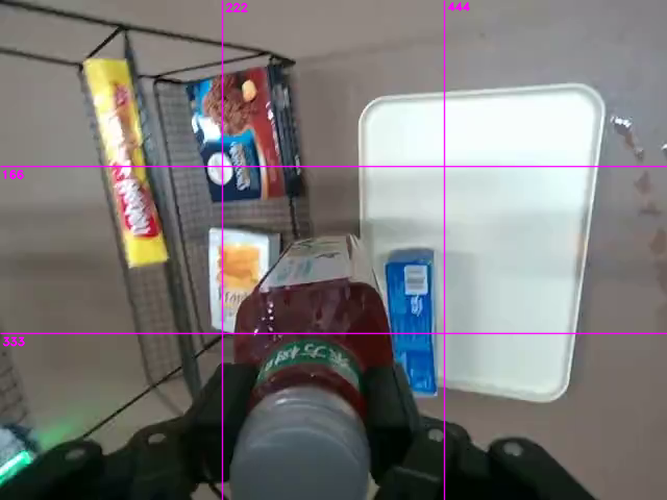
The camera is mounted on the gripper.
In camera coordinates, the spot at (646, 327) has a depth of 46.0 cm.
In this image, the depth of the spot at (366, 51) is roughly 48.9 cm.
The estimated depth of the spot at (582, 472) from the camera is 52.8 cm.
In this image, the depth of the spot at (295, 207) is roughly 57.5 cm.
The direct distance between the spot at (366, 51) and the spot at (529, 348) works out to 42.3 cm.
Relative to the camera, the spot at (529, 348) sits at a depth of 51.0 cm.
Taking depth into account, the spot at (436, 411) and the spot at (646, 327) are 28.4 cm apart.
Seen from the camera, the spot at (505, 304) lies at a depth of 50.6 cm.
